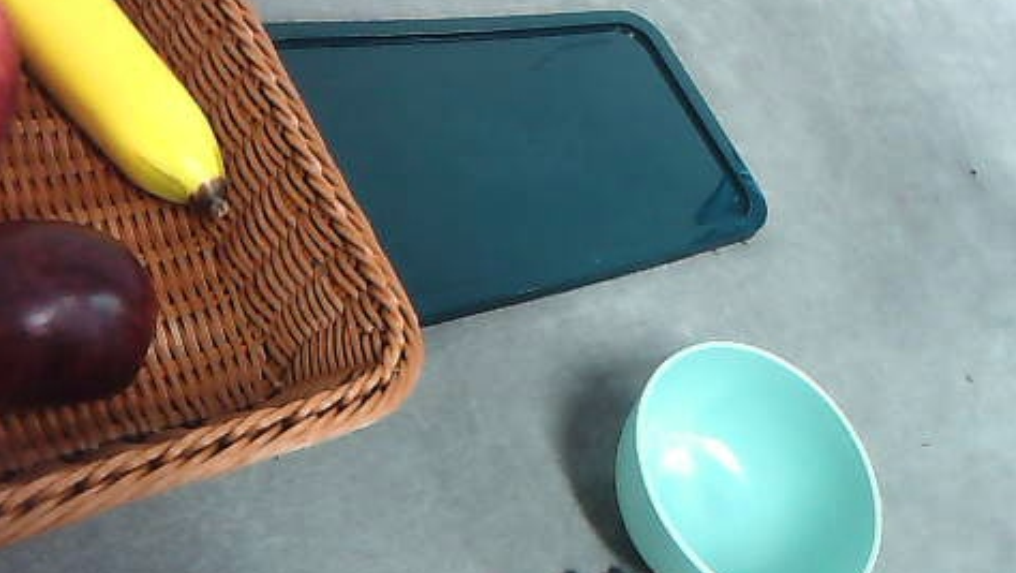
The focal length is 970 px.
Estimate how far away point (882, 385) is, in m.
0.549
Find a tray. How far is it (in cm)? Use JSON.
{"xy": [515, 149], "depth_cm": 49.7}
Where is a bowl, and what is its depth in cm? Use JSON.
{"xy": [751, 479], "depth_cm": 45.9}
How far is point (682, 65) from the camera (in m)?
0.608
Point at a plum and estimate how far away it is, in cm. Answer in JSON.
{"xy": [41, 310], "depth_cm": 28.2}
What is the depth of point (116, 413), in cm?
33.4
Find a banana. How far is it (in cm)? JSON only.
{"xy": [69, 20], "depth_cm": 35.1}
